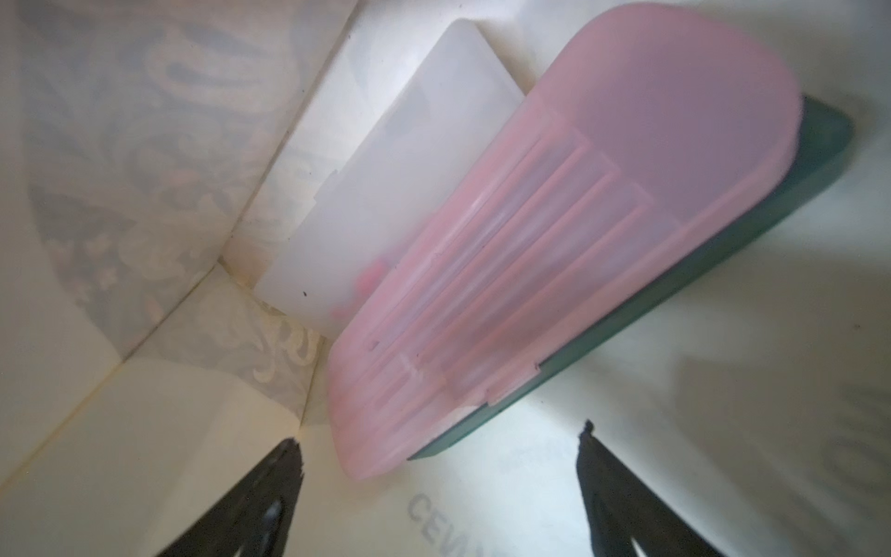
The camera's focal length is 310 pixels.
How far off is the pink case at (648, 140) from whoever took this picture?
A) 9.0 centimeters
B) 4.2 centimeters
A
In the end effector frame, what up/down move lines me up with the pink case?
A) down 8.0 centimeters
B) up 8.0 centimeters
B
Would the gripper have to move left or right to meet the pink case?
A) left
B) right
B
